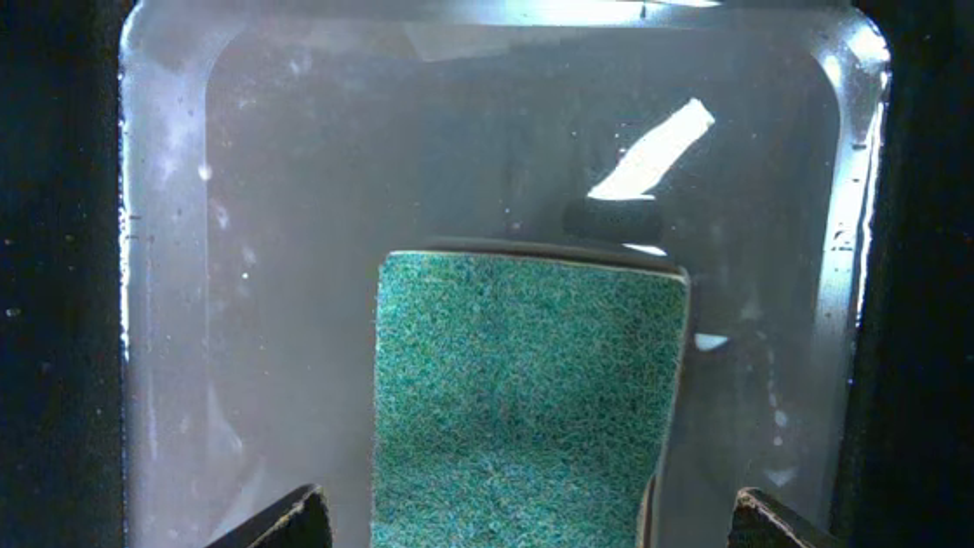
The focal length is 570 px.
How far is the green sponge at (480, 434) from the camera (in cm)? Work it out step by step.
Actual size ≈ 5.3 cm
Edges: (374, 431), (664, 440)
Apparent size = √((664 - 374)² + (440 - 431)²) = 290 px
Distance from the camera = focal length × actual size / apparent size = 570 × 5.3 / 290 = 10.4 cm
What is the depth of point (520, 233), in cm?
12.8
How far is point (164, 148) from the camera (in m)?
0.135
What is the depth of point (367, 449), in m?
0.138
